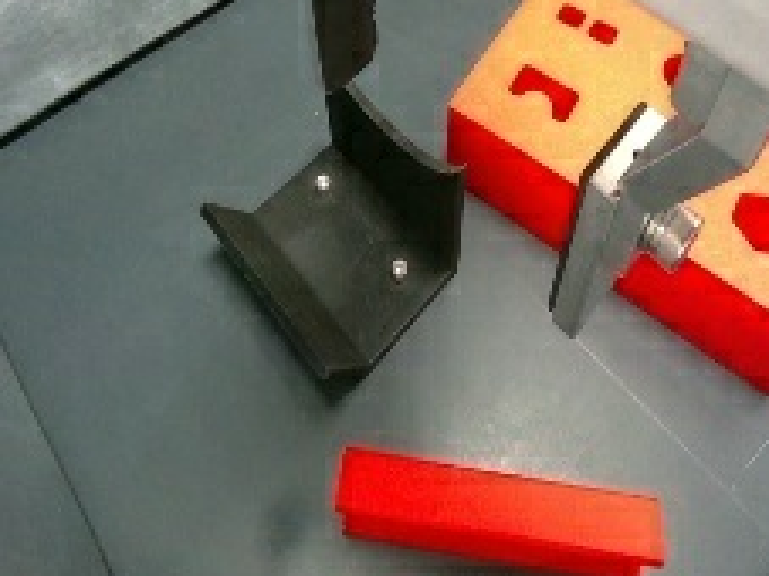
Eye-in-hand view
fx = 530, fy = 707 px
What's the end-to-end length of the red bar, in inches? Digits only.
5.7
